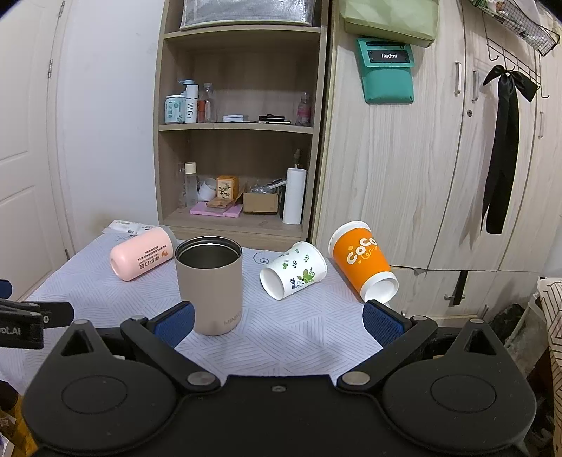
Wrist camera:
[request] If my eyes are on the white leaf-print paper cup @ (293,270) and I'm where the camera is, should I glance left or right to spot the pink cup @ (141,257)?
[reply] left
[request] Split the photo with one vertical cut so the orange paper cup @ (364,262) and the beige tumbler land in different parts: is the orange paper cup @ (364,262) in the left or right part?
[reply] right
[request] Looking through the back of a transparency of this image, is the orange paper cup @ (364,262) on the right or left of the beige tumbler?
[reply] left
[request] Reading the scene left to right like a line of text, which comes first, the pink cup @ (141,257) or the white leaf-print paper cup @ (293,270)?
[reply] the pink cup
